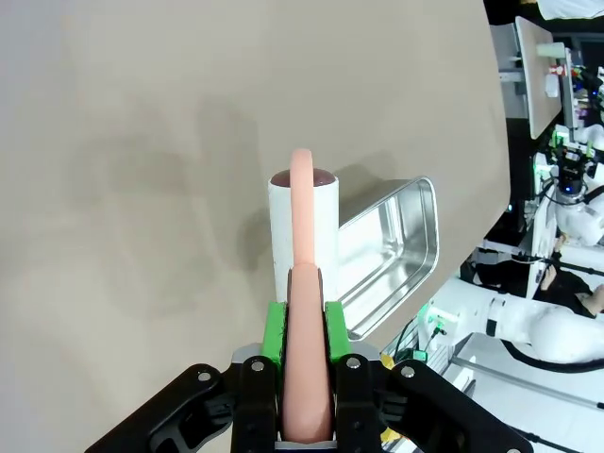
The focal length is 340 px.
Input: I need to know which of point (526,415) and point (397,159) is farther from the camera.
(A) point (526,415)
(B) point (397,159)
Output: (A) point (526,415)
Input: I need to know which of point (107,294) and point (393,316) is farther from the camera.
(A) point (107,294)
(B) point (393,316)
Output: (B) point (393,316)
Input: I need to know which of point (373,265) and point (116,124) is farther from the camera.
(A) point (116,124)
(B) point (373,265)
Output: (B) point (373,265)
